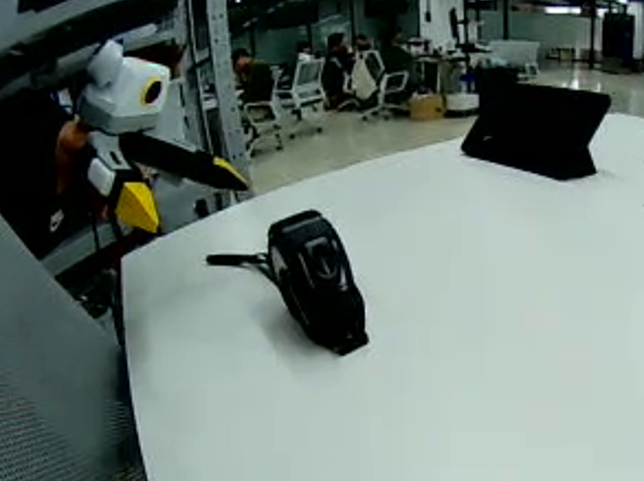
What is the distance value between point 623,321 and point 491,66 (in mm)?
5557

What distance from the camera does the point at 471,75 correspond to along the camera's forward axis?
4983 mm

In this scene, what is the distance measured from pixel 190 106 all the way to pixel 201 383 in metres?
1.573

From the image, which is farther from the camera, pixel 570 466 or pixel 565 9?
pixel 565 9

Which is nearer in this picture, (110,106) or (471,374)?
(471,374)

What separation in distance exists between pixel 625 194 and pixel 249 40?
667.2cm

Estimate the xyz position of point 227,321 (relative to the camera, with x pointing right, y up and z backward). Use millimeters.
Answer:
(-86, -68, -410)

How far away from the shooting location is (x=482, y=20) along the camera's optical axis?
569.3 centimetres

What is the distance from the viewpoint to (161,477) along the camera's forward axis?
25.9 centimetres

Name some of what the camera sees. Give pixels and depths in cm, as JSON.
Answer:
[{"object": "tape measure", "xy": [319, 282], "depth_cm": 33.1}]

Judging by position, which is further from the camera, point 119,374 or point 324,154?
point 324,154

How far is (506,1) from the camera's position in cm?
549.5

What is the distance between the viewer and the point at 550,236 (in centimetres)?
43.4

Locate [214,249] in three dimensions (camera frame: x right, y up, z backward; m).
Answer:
(-0.136, -0.006, -0.579)

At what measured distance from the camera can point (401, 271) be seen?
422 millimetres

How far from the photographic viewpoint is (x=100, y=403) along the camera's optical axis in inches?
12.93

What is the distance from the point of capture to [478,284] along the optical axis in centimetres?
37.4

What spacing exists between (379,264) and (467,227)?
0.115 m
